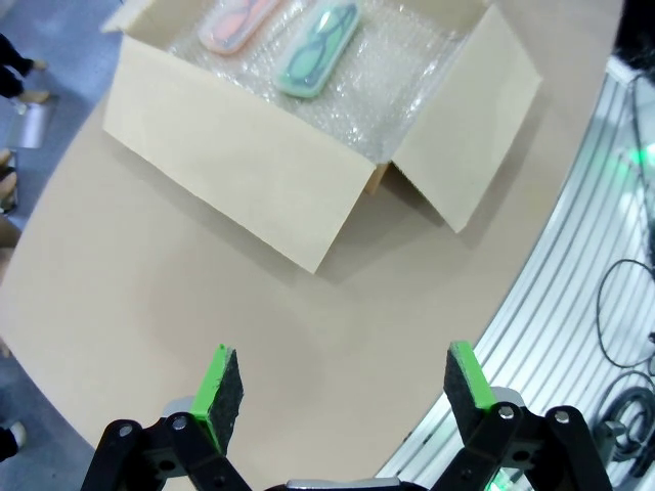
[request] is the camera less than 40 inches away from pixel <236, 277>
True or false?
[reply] True
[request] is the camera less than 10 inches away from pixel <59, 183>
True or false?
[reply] False
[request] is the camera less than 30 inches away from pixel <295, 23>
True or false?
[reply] True
